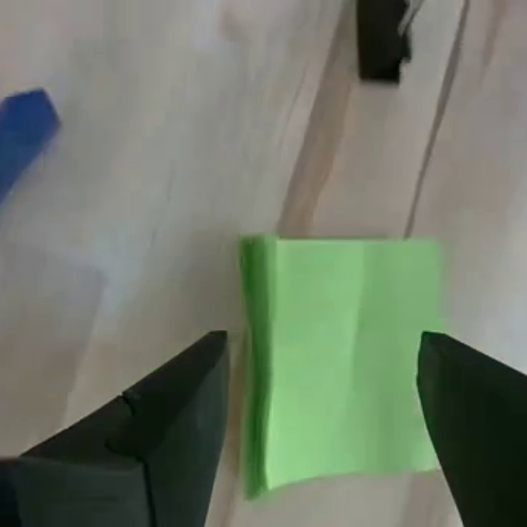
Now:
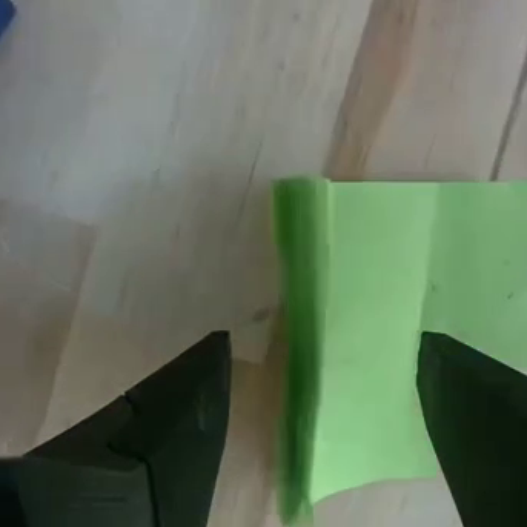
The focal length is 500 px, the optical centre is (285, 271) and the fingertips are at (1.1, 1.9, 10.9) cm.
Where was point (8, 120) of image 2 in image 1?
[51, 196]
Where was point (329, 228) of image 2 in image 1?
[279, 273]
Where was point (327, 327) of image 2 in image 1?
[281, 346]
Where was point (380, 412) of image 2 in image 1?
[323, 415]
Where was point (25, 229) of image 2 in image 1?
[58, 273]
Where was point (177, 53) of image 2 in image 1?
[171, 148]
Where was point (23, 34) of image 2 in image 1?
[66, 137]
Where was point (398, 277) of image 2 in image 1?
[334, 310]
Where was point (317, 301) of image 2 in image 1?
[270, 329]
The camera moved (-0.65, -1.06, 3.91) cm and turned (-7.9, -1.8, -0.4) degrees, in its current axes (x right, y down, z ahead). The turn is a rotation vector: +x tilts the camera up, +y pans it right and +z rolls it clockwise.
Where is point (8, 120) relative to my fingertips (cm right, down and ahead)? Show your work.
In image 1: (51, 196)
Lens distortion: small
Without the rotation = (51, 196) rotated by (7.9, 1.8, 0.4) degrees = (64, 124)
Parallax in x = 64 − 8 = 56 px
Pixels from centre = 64 − 285 = -221 px
Depth = (focal length × move right − pixels from centre × move ahead) ÷ parallax = (500 × (-0.65) − (-221) × 3.91) ÷ 56 = (-325 − (-864.11)) ÷ 56 = 539.11 ÷ 56 = 9.6 cm
Right of the camera = (x − centre x) × depth ÷ focal length = (8 − 285) × 9.6 ÷ 500 = -5.3 cm
Down from the camera = (y − centre y) × depth ÷ focal length = (120 − 271) × 9.6 ÷ 500 = -2.9 cm
Offset = (right, down, depth) − fingertips = (-5.3, -2.9, 9.6) − (1.1, 1.9, 10.9) = (-6.4, -4.8, -1.3) cm
Is that point where the fingertips would close? no
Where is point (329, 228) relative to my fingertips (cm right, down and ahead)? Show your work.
In image 1: (279, 273)
Lens distortion: small
Without the rotation = (279, 273) rotated by (7.9, 1.8, 0.4) degrees = (295, 204)
Parallax in x = 295 − 329 = -34 px
Pixels from centre = 295 − 285 = 10 px
Depth = (focal length × move right − pixels from centre × move ahead) ÷ parallax = (500 × (-0.65) − 10 × 3.91) ÷ (-34) = (-325 − 39.1) ÷ (-34) = -364.1 ÷ (-34) = 10.7 cm
Right of the camera = (x − centre x) × depth ÷ focal length = (329 − 285) × 10.7 ÷ 500 = 0.9 cm
Down from the camera = (y − centre y) × depth ÷ focal length = (228 − 271) × 10.7 ÷ 500 = -0.9 cm
Offset = (right, down, depth) − fingertips = (0.9, -0.9, 10.7) − (1.1, 1.9, 10.9) = (-0.2, -2.8, -0.2) cm
Is that point where the fingertips would close? no
